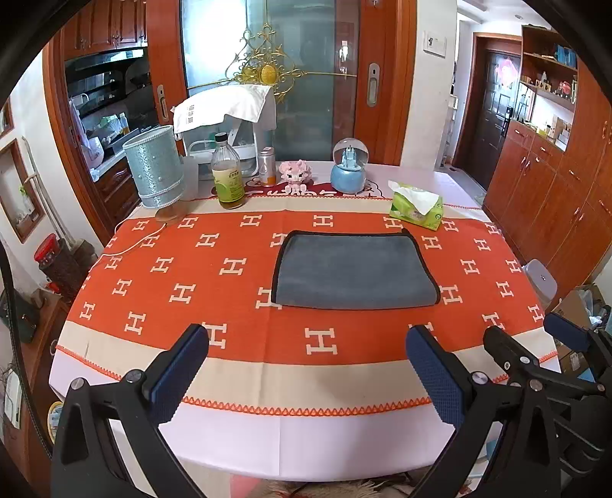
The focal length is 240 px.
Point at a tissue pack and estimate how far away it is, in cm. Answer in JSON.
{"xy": [402, 210], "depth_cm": 53.1}
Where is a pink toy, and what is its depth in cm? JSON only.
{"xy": [296, 173], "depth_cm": 61.5}
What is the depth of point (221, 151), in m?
0.489
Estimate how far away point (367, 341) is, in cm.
34.4
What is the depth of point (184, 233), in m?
0.526
